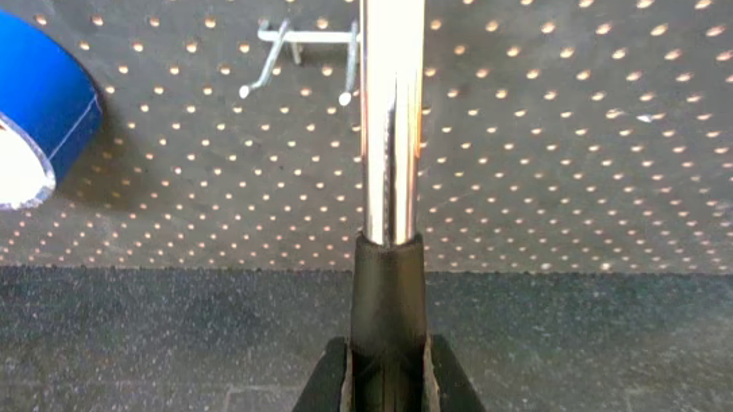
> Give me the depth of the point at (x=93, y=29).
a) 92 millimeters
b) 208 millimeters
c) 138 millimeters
b
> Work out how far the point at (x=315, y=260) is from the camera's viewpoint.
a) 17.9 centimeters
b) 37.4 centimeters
b
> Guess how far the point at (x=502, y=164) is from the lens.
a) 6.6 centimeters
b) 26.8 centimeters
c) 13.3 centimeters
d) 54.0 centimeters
b
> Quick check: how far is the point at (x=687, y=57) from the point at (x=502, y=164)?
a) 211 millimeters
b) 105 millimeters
b
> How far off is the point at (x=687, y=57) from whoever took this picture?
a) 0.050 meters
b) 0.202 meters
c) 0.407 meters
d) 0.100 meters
b
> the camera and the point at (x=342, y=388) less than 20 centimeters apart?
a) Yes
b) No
a
